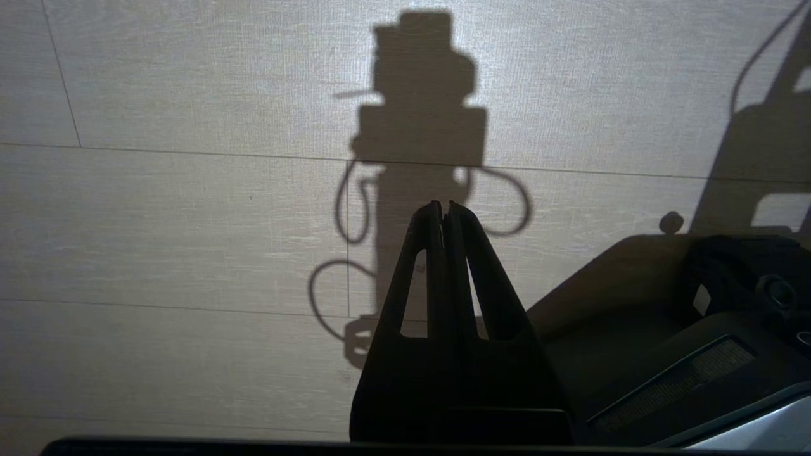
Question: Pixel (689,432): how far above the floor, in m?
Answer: 0.239 meters

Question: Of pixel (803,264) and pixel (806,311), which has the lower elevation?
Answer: pixel (803,264)

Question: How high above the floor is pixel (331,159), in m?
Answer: 0.000 meters

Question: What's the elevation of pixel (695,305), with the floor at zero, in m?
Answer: 0.065 meters

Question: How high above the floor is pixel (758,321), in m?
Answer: 0.186 meters

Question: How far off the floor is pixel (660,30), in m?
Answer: 0.000 meters

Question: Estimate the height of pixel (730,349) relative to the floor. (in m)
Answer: 0.202 meters

